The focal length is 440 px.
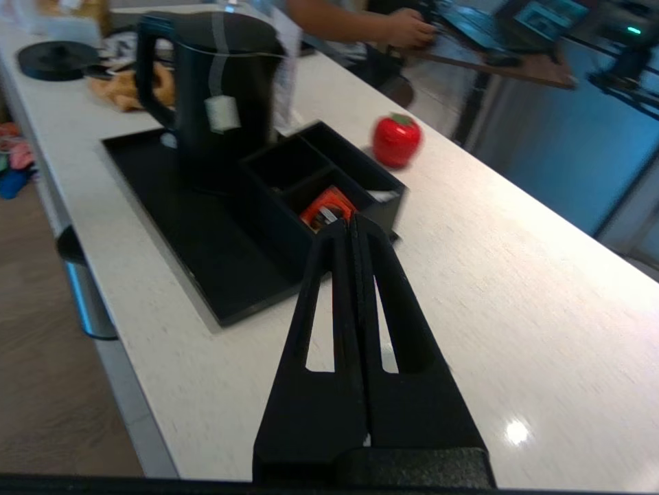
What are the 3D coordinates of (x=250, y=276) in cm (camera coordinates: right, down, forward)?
(-8.3, 3.0, 46.7)

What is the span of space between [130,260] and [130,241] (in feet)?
0.102

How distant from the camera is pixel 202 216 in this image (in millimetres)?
533

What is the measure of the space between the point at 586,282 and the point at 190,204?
0.478 meters

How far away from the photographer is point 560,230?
0.589 meters

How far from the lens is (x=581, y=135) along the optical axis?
1.590m

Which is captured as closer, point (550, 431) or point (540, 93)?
point (550, 431)

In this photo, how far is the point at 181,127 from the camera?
53.0 cm

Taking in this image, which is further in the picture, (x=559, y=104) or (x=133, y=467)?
(x=559, y=104)

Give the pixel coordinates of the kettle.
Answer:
[209,95]

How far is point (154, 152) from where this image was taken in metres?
0.620

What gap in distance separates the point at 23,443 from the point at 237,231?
38.44 inches

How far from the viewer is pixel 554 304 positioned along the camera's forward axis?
48.7 cm

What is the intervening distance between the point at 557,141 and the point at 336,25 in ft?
3.136

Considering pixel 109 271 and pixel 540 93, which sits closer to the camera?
pixel 109 271

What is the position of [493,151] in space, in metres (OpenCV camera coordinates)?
(0.685, -0.402, 1.879)

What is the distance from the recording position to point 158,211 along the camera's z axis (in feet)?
1.744

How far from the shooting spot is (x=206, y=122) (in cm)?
50.7
